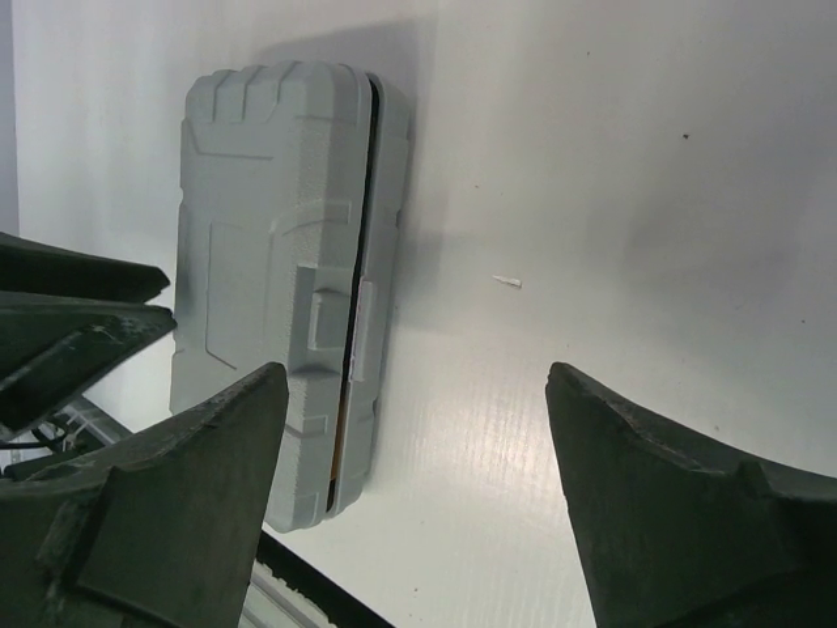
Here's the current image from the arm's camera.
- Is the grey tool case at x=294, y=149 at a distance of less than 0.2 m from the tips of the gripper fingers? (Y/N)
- Y
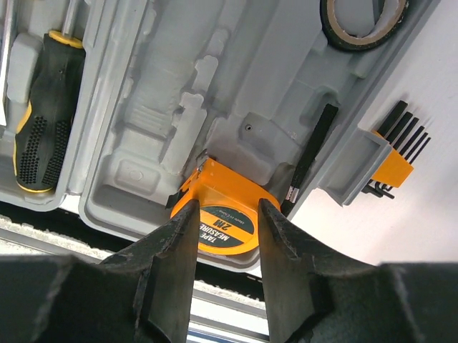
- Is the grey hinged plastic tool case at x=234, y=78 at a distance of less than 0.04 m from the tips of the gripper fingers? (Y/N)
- N
